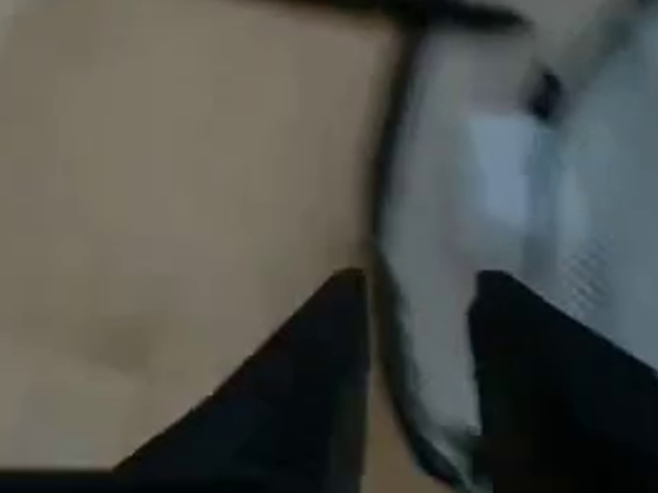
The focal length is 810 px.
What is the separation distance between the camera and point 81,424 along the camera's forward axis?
0.224m

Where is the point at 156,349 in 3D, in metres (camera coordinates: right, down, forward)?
(-0.050, 0.029, 0.239)

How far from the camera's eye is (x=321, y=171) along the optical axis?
11.11 inches

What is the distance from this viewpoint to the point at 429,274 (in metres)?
0.273

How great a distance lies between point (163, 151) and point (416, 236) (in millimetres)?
90

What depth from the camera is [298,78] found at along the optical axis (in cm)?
29.9

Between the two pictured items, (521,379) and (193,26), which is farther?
(193,26)

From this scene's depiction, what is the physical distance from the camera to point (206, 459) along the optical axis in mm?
62

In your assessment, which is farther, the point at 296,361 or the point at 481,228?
the point at 481,228

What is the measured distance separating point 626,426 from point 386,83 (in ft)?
0.834

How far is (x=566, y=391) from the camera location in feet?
0.237

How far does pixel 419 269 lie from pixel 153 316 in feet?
0.289

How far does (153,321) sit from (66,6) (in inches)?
4.95

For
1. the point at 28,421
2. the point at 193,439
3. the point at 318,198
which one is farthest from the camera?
the point at 318,198

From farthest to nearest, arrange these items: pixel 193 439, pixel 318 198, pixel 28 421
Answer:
pixel 318 198 > pixel 28 421 > pixel 193 439

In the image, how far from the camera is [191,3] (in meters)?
0.304

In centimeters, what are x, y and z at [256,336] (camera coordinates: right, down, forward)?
(-2.2, 2.6, 24.9)

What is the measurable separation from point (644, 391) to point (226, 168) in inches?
8.45

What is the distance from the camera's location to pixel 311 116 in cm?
29.3

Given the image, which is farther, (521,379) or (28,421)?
(28,421)

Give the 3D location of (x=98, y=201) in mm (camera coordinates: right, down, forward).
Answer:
(-72, -15, 256)

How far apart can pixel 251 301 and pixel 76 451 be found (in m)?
0.065

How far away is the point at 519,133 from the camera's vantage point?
0.313 metres
